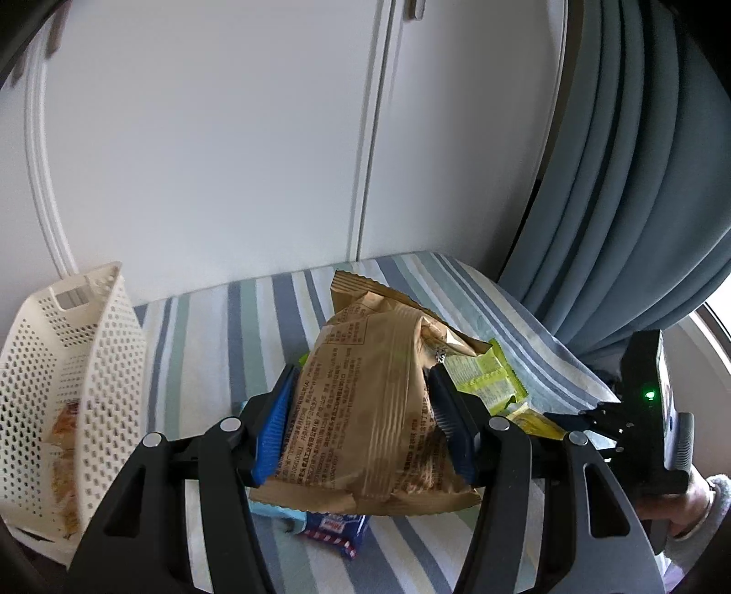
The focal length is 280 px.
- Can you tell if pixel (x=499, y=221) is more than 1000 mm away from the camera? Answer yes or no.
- No
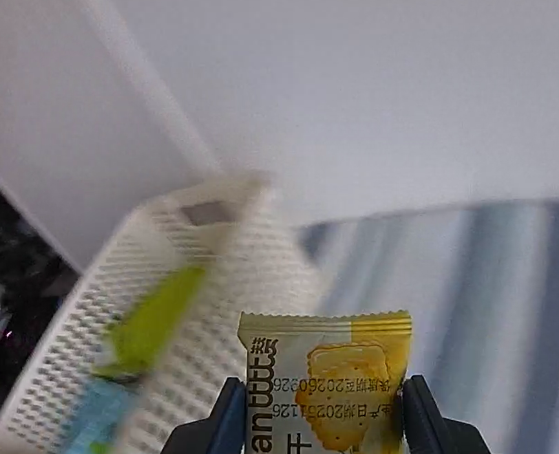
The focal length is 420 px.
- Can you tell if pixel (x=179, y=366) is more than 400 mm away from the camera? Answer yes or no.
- No
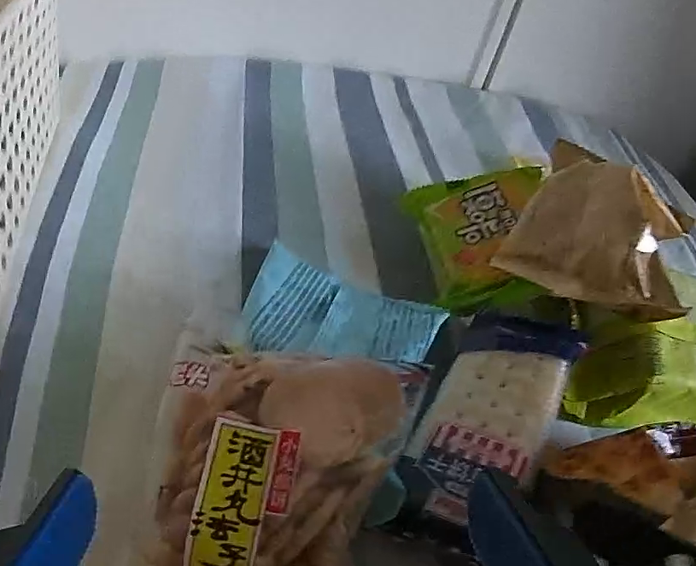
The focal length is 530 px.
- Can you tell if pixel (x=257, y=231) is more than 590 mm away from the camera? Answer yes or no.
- No
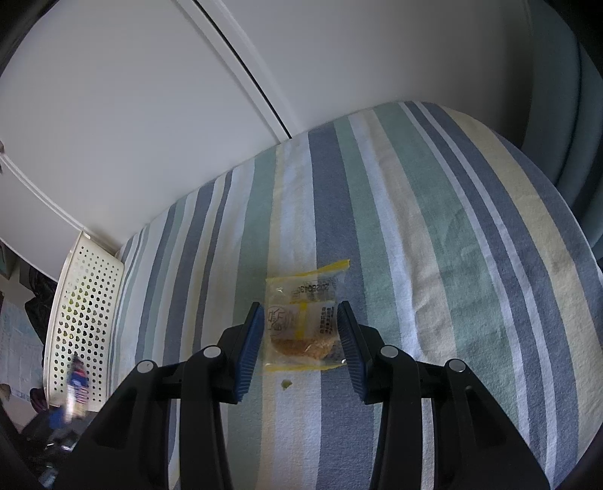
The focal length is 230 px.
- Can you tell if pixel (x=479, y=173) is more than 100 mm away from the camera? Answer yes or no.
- Yes
